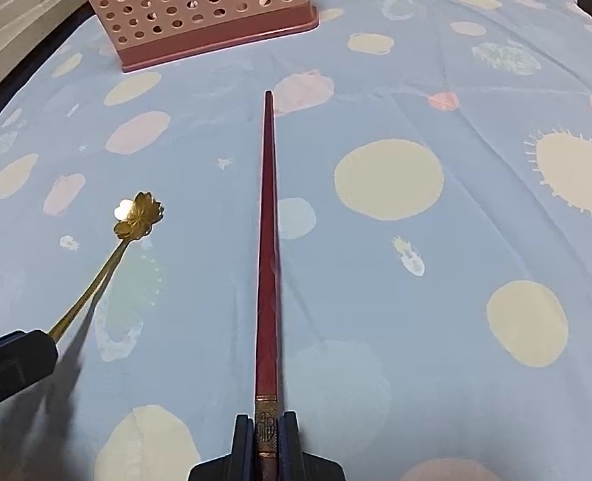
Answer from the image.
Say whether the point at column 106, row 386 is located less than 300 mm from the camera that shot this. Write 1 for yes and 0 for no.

1

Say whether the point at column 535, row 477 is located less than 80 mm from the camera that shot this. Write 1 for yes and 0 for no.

0

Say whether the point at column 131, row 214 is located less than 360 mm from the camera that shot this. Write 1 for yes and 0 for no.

1

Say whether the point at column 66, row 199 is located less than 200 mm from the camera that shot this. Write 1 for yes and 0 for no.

0

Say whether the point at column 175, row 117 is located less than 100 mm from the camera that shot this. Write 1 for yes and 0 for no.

0

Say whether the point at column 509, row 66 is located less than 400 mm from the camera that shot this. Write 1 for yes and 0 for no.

1

